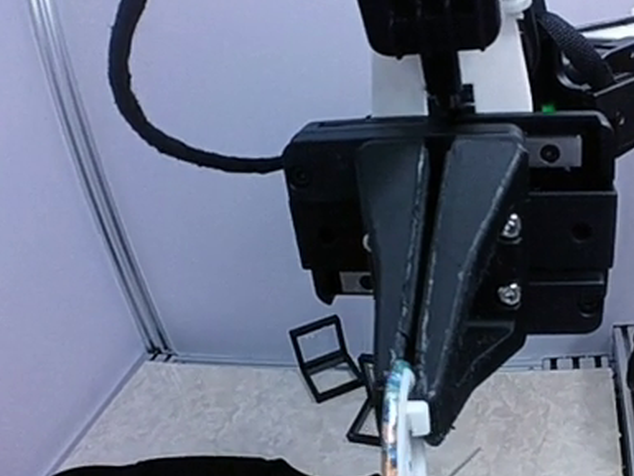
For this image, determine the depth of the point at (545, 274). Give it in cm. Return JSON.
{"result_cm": 16.3}

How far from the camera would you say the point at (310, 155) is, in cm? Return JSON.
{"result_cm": 16.8}

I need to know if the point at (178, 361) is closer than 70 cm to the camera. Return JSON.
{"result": false}

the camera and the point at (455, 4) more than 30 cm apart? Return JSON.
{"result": false}

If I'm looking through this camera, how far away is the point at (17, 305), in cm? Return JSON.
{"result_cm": 71.3}

